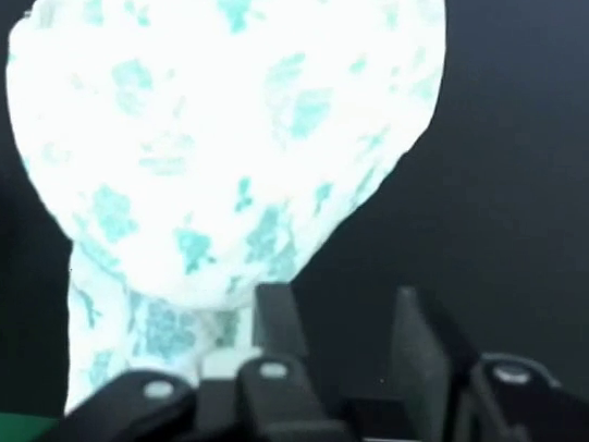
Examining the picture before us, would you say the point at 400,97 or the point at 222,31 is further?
the point at 400,97

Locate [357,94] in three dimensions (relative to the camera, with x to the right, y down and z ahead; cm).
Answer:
(1.3, -2.8, 17.8)

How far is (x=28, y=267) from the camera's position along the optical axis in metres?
0.393

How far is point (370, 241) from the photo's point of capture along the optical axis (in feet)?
1.337

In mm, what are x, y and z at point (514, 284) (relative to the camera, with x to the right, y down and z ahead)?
(111, 33, 425)

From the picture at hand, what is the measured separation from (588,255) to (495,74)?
4.33 inches

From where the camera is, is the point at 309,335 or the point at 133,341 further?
the point at 309,335

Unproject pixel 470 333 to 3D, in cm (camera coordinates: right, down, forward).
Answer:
(9.2, 6.0, 43.5)

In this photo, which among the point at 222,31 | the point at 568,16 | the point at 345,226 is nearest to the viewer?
the point at 222,31

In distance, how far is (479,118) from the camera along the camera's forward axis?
1.273 ft

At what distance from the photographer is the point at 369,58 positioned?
176 millimetres

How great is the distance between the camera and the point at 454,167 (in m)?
0.396

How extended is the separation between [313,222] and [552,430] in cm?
9.1

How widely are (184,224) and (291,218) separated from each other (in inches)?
1.00

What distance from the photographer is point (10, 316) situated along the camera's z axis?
1.323 feet

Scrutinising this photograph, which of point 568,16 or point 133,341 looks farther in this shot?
point 568,16

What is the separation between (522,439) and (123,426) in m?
0.052

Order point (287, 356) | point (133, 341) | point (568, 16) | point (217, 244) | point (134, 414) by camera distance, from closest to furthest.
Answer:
point (134, 414) → point (287, 356) → point (217, 244) → point (133, 341) → point (568, 16)

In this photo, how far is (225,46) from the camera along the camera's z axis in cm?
15.7

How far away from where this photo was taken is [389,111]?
19.1 centimetres

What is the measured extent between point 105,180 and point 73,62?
2.6 cm

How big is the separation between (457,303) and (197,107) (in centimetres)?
29.2

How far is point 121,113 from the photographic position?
167 millimetres
